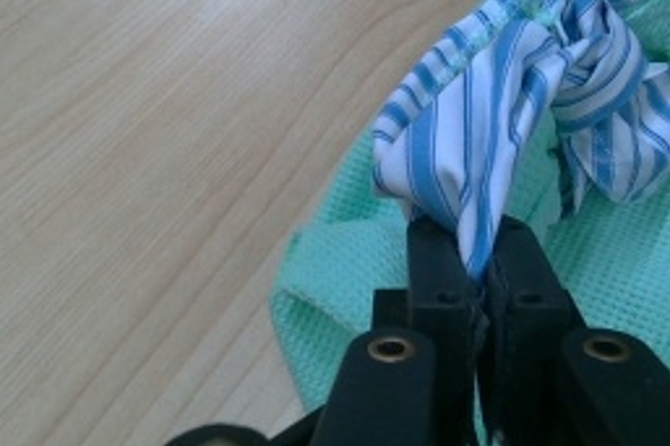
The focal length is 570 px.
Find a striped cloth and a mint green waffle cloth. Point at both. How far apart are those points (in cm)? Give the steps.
Striped cloth: at (543, 50), depth ≈ 10.2 cm
Mint green waffle cloth: at (655, 259), depth ≈ 16.2 cm
Difference in the image plane ≈ 6.2 cm
Depth difference = 16.2 - 10.2 = 6.0 cm
Total distance = √(difference in the image plane² + depth difference²) = √(6.2² + 6.0²) = 8.6 cm
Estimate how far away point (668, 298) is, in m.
0.157
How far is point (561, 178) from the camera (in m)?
0.133
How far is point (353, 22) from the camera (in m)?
0.217
